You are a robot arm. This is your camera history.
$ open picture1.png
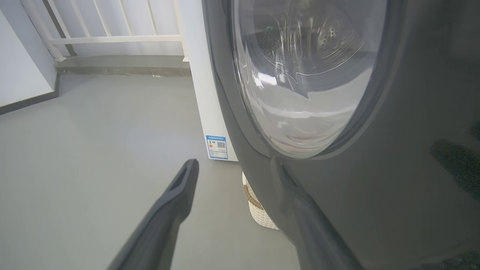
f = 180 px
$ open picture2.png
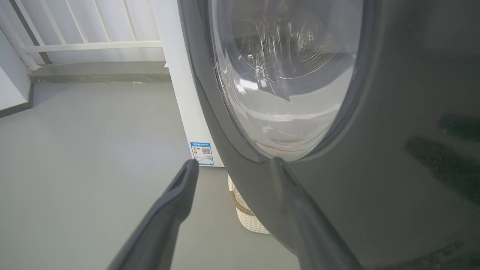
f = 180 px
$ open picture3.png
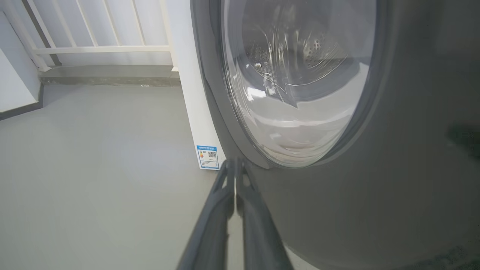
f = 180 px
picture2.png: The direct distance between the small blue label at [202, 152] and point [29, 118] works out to 110.3 cm.
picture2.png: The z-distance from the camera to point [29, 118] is 97.1 cm.
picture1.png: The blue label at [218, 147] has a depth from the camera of 62.0 cm.
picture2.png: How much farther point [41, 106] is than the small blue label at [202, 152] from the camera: 47.2 cm.
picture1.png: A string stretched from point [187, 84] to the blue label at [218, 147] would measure 77.0 cm.
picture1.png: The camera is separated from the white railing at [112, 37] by 124.8 cm.
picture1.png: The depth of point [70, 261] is 44.1 cm.
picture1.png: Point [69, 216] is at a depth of 53.5 cm.
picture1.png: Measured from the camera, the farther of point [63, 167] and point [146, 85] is point [146, 85].
